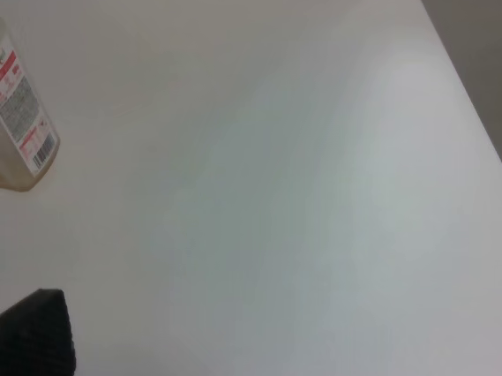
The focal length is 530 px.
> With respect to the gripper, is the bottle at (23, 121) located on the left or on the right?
left
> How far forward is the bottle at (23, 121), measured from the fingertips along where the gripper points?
11.1in
